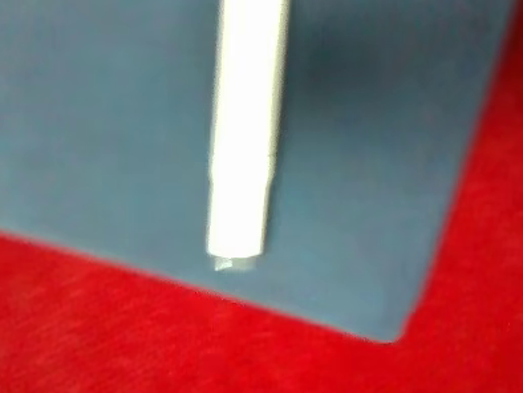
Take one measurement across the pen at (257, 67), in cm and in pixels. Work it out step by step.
True size: about 2.1 cm
Opposite edges: (215, 65), (283, 69)
Size in pixels = sqrt((283 - 215)^2 + (69 - 65)^2) = 68 px
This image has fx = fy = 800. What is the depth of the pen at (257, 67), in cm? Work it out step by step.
Distance from the camera = focal length * true size / size in pixels = 800 * 2.1 / 68 = 24.7 cm
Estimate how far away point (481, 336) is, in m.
0.282
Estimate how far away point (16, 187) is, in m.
0.256
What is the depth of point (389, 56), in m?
0.253
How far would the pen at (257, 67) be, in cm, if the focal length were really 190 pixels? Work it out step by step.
Distance from the camera = focal length * true size / size in pixels = 190 * 2.1 / 68 = 5.9 cm
